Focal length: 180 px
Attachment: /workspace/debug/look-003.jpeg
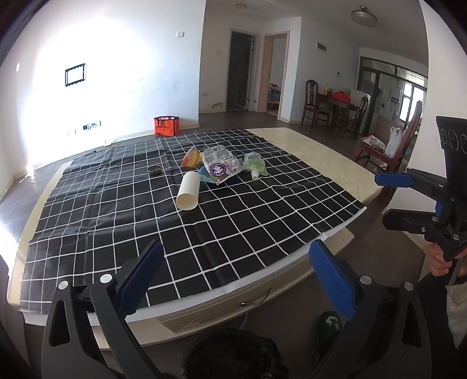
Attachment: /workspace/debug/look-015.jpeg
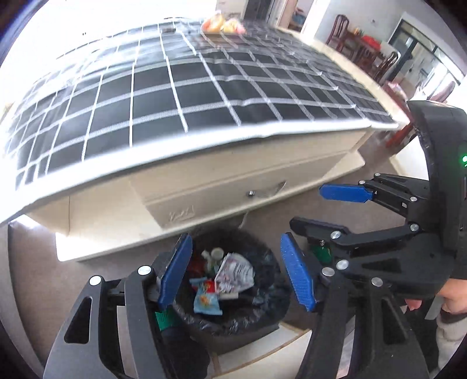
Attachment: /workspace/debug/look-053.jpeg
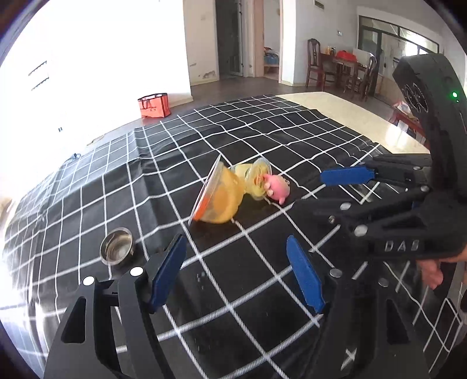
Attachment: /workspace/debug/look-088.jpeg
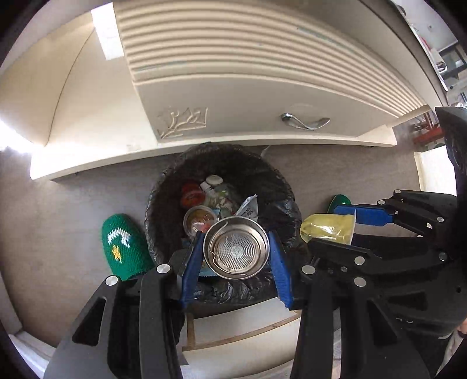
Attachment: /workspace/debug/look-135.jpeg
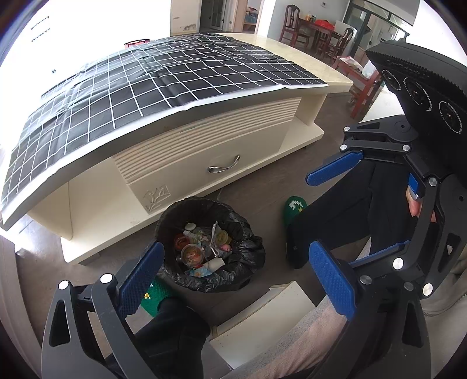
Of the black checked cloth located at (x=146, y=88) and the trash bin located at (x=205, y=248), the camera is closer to the black checked cloth.
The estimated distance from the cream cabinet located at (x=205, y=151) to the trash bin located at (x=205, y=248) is 29.7cm.
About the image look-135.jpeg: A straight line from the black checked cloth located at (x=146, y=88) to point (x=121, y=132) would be 13.1cm long.
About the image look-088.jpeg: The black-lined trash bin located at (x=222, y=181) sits 39.3cm from the camera.
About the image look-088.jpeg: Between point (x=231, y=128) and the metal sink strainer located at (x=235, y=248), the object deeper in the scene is point (x=231, y=128).
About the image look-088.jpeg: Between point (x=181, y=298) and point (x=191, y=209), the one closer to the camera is point (x=181, y=298).
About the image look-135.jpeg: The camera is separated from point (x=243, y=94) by 29.9cm.
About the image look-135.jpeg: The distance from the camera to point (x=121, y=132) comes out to 21.4cm.
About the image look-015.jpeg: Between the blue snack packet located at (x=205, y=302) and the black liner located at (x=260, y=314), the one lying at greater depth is the blue snack packet.
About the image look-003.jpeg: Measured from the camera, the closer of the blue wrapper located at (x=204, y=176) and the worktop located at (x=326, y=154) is the blue wrapper.
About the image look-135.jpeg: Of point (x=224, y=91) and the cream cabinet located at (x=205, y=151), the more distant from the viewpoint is the cream cabinet located at (x=205, y=151).
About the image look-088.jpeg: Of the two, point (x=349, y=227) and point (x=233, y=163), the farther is point (x=233, y=163).
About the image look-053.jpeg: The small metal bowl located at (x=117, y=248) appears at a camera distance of 15.2cm.
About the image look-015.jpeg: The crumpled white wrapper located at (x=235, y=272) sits 44.9cm from the camera.
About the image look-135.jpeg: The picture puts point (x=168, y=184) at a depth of 44.7cm.
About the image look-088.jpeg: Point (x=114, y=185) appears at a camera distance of 36.3cm.
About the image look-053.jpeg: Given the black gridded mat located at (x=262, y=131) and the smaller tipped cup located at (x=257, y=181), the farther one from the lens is the black gridded mat.
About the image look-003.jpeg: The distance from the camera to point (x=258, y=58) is 324.3cm.
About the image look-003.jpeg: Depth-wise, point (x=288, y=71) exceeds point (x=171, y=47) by 116.1cm.
